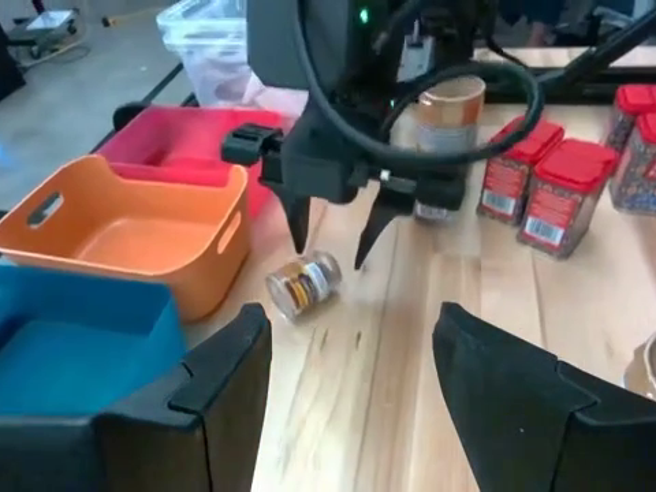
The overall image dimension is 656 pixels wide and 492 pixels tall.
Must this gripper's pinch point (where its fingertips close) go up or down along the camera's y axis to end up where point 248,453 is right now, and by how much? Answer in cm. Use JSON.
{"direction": "down", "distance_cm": 1.8}

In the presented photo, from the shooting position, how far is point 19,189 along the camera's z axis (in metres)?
2.19

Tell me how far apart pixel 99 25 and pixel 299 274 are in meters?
4.95

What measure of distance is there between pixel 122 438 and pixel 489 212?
0.45m

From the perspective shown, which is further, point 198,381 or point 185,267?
point 185,267

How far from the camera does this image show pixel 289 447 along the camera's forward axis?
29.7 cm

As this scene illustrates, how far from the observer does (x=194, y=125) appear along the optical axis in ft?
1.81

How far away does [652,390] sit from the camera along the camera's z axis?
7.72 inches

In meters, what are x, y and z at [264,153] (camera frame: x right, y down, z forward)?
(-0.047, -0.068, 0.327)

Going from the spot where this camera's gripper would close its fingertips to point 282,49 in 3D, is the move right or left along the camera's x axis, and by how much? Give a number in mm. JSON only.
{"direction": "left", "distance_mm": 28}

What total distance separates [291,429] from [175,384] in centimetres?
26.3

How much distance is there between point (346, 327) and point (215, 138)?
317 mm

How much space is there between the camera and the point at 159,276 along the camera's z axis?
12.41 inches

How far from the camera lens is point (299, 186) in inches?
10.85

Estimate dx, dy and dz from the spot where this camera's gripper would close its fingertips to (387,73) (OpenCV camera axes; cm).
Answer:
(3.3, -13.2, 17.9)

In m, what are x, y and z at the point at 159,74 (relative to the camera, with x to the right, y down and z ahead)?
(-1.235, -1.252, 3.182)

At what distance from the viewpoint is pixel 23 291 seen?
37.2 centimetres

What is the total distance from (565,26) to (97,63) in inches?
129.92

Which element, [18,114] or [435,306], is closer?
[435,306]

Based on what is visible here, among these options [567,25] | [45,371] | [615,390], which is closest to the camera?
[615,390]

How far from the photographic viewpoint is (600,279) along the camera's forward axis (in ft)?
1.25

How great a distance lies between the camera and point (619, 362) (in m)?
0.32

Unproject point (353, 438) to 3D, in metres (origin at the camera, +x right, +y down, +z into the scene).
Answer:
(0.017, 0.130, 0.299)

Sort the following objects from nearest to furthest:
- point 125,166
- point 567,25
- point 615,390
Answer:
point 615,390, point 125,166, point 567,25

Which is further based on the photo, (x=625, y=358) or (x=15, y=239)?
(x=15, y=239)

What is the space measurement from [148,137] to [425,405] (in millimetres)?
454

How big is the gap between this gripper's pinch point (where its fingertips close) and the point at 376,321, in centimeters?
26.4
